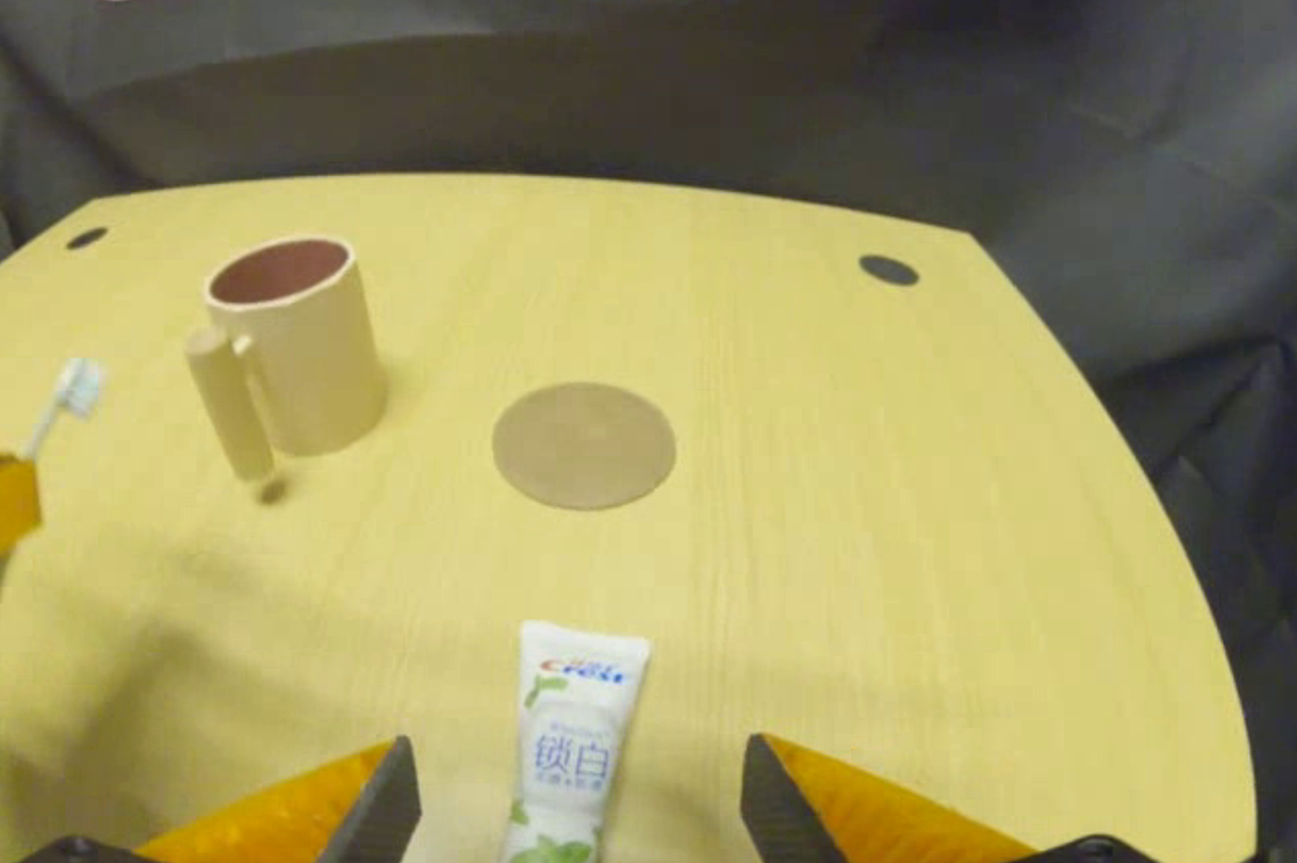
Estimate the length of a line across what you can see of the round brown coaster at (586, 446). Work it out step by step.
Physical size ≈ 8.8 cm
Opposite edges: (492, 446), (676, 446)
Size in pixels = 676 − 492 = 184 px
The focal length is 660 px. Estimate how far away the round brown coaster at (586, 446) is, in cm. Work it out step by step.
Depth = focal length × physical size ÷ size in pixels = 660 × 8.8 ÷ 184 = 31.6 cm
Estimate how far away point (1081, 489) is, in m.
0.309
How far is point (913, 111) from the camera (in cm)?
49.4
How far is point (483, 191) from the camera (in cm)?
56.8
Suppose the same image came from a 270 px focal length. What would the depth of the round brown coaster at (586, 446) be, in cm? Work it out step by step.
Depth = focal length × physical size ÷ size in pixels = 270 × 8.8 ÷ 184 = 12.9 cm
